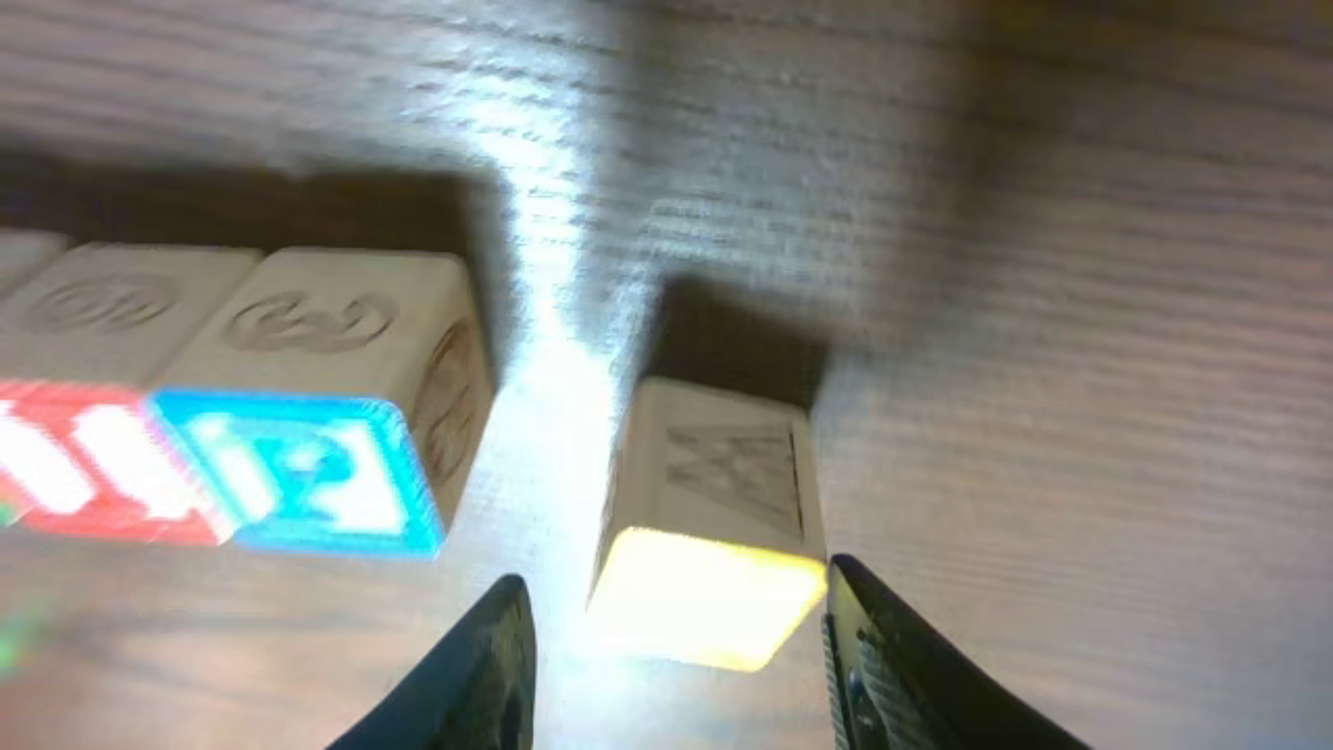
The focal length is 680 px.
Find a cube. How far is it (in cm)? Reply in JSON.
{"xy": [711, 553], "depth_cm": 9.0}
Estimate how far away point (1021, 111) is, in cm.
7.9
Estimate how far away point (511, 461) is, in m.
0.13
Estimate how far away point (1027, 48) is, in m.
0.07
